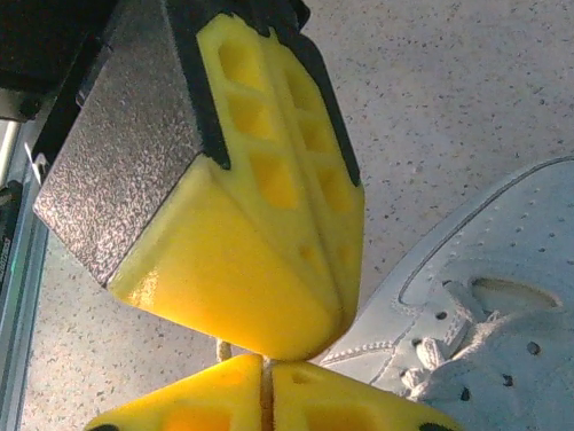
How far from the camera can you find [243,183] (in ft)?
0.22

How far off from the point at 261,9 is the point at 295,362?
0.07m

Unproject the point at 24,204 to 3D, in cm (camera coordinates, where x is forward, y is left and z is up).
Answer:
(42.8, 26.0, 1.1)

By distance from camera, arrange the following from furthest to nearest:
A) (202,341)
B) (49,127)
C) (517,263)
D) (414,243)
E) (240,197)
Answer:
(202,341)
(414,243)
(517,263)
(49,127)
(240,197)

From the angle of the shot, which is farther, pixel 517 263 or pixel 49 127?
pixel 517 263

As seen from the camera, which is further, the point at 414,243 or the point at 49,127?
the point at 414,243

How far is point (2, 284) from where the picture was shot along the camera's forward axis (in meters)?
0.37

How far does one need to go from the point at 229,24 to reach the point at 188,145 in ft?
0.10

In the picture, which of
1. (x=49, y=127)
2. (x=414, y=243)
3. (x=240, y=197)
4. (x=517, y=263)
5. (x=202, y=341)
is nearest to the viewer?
(x=240, y=197)

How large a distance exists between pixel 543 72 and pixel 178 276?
27.5 centimetres

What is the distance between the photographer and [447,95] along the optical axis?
0.29 m

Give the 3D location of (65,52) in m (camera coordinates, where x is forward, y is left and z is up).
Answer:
(0.095, 0.049, 0.036)

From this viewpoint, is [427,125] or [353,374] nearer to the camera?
[353,374]

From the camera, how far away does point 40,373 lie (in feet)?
1.01

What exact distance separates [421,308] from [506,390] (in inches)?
1.64

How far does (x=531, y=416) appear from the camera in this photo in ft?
0.43

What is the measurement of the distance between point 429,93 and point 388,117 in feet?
0.10

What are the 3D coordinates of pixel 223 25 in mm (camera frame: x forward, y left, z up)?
(81, 12, 35)

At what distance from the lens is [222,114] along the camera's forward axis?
7.1 cm

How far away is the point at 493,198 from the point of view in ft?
0.64

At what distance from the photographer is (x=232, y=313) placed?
76 mm

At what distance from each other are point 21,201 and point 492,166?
0.42m

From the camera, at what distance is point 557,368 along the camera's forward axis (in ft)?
0.45
